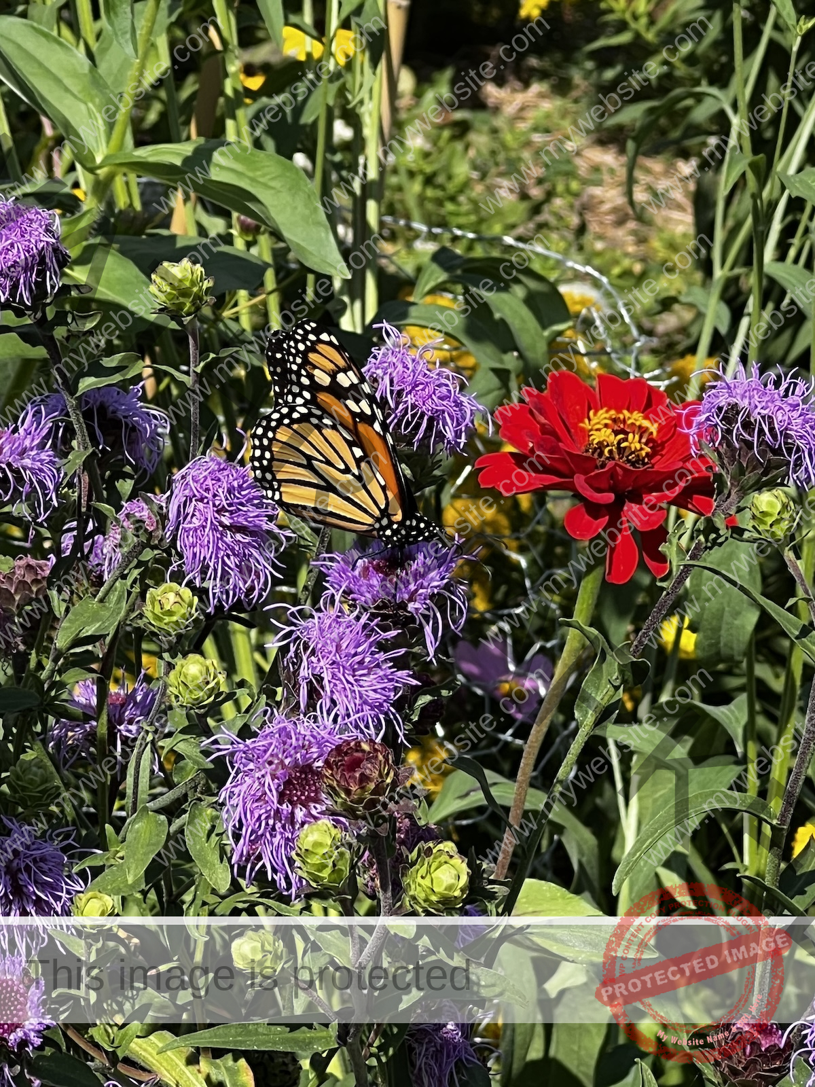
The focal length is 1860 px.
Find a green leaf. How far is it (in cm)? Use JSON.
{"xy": [246, 191], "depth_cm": 61.9}
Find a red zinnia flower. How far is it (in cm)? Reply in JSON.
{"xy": [604, 462], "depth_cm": 57.7}
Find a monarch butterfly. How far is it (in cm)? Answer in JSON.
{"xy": [331, 443], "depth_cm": 59.8}
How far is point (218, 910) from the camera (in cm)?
50.6
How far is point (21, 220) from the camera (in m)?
0.555
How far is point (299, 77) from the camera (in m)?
0.806
